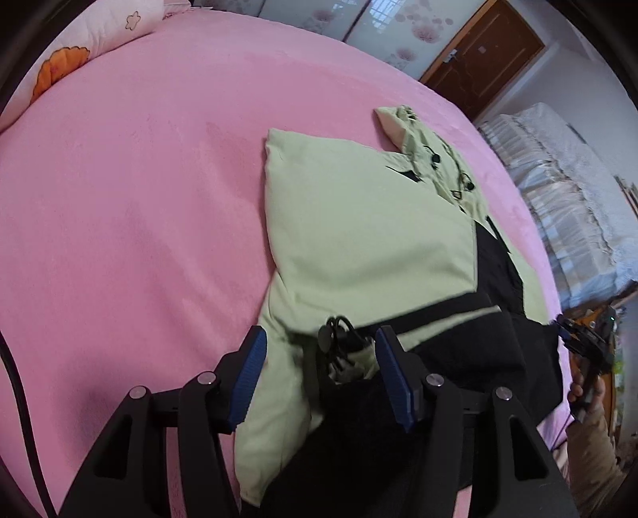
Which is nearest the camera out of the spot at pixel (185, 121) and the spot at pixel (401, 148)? spot at pixel (185, 121)
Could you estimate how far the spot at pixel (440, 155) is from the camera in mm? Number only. 377
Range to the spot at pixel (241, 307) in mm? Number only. 157
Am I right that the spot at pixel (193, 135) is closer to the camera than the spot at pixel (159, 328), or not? no
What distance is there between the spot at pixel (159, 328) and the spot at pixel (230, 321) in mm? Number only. 48
